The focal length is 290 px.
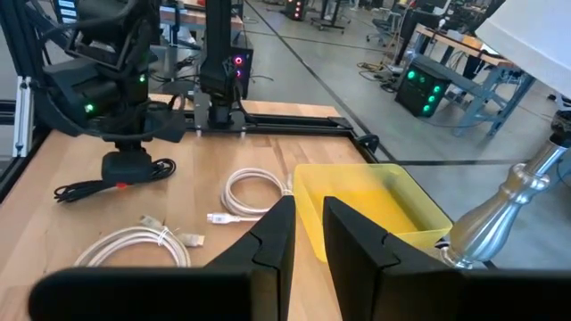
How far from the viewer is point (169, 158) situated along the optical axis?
606 mm

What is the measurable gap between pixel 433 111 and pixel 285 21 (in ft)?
11.922

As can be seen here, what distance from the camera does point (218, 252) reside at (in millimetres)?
450

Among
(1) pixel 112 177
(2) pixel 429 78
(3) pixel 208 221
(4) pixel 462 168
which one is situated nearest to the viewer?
(1) pixel 112 177

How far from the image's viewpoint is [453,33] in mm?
3391

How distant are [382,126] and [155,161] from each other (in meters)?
2.766

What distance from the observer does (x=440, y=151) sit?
9.231 ft

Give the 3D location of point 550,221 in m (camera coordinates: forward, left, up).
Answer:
(2.219, -2.049, -0.480)

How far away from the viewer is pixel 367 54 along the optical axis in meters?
5.144

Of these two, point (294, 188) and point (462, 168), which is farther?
point (462, 168)

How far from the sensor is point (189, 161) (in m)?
0.609

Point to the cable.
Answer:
[94,188]

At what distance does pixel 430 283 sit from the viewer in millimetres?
43

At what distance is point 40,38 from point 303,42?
16.158 ft

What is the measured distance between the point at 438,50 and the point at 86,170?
4288 mm

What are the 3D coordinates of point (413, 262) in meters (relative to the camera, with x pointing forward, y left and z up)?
(0.060, -0.027, -0.022)

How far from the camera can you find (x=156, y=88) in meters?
2.126

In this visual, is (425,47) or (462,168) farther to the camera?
(425,47)
